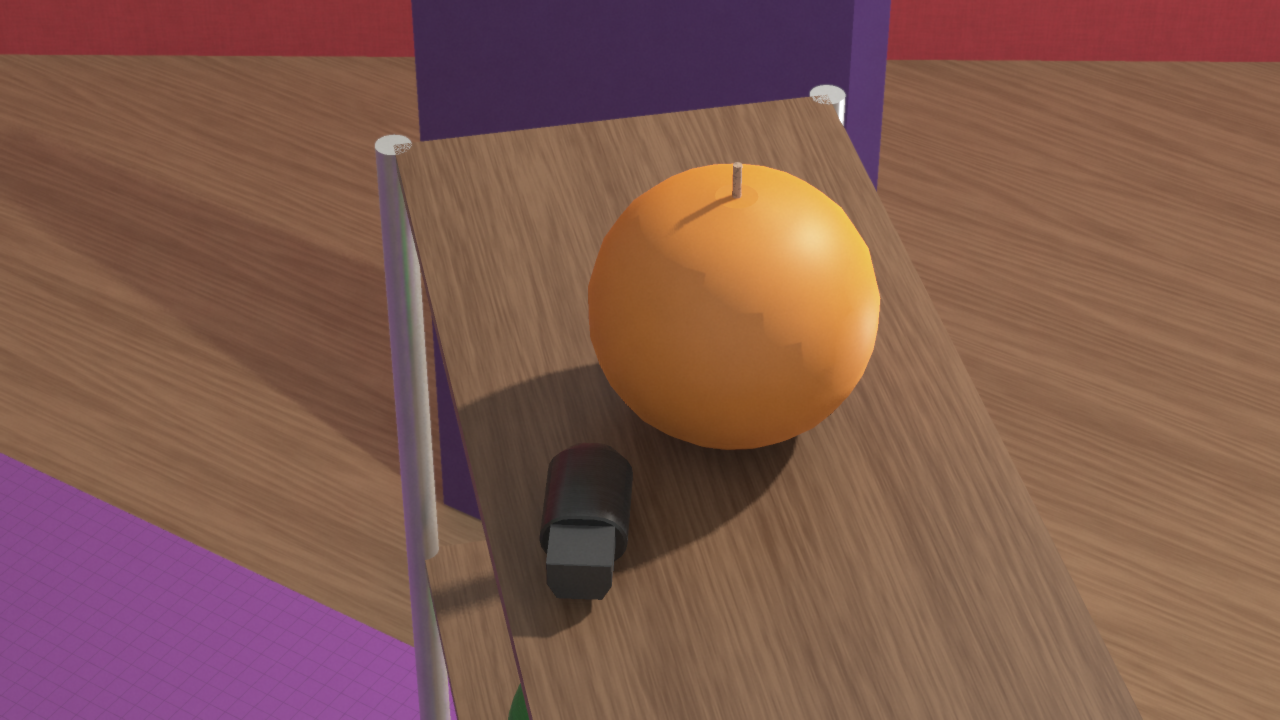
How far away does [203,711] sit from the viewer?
1.38 meters

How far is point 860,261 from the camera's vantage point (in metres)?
0.67

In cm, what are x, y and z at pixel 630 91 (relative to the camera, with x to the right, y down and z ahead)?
(-0.9, -26.0, 239.0)

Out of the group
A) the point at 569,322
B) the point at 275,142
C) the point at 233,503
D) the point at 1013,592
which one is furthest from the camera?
the point at 275,142

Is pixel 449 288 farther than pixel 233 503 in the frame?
No

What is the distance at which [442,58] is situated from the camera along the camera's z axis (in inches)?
98.72

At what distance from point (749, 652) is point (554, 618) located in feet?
0.17

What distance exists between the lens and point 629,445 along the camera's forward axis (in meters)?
0.70

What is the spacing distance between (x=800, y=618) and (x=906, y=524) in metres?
0.05

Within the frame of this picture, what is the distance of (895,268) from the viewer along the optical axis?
0.77m

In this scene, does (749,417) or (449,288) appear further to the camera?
(449,288)

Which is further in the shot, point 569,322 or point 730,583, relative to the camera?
point 569,322

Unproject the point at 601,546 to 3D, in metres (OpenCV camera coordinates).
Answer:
(-0.010, 0.049, 0.647)

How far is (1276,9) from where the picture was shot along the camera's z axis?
11.931 ft

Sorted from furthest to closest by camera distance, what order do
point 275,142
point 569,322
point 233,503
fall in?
point 275,142 > point 233,503 > point 569,322

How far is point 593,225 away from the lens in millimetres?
787

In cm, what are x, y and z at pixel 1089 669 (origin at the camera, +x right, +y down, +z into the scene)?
(11.6, 8.0, 63.4)

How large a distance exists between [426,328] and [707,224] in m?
2.54

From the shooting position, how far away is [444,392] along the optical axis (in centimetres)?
279.8

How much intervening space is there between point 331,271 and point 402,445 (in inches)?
94.72

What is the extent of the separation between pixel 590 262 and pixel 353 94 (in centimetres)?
289.9

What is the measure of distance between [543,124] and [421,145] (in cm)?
166.5

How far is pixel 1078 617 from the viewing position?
0.65 m
